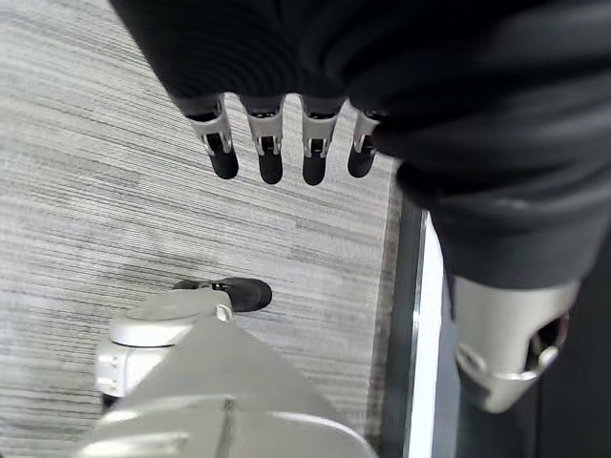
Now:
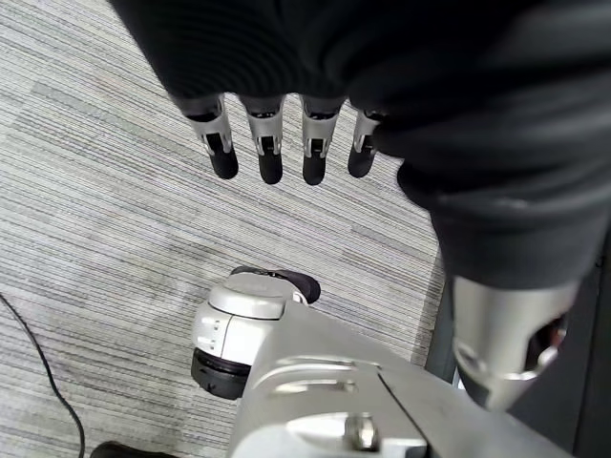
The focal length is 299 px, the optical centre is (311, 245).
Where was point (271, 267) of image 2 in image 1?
[216, 277]
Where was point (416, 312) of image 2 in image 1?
[372, 298]
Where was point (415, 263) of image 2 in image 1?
[365, 249]
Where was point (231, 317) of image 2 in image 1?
[132, 350]
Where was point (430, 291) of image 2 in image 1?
[383, 274]
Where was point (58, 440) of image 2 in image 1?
out of view
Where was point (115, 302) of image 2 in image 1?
[44, 343]
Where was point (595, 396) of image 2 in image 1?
hidden
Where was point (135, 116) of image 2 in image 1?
[35, 137]
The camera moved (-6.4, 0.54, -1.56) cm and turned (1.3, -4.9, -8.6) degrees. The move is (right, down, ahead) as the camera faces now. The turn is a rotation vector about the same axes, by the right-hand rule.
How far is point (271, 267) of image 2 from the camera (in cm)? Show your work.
In image 1: (216, 277)
Lens distortion: small
With the camera's turn undone = (216, 277) rotated by (-1.3, 4.9, 8.6) degrees = (239, 271)
Disparity in x = 239 - 271 = -32 px
Pixels from centre = 239 - 311 = -72 px
Depth = (focal length * move right - pixels from centre * move ahead) / disparity = (299 * (-6.4) - (-72) * (-1.56)) / (-32) = (-1913.6 - 112.32) / (-32) = -2025.92 / (-32) = 63.3 cm
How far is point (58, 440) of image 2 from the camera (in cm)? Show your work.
In image 1: out of view, so can't triangulate
Depth by eye ~ 50.3 cm
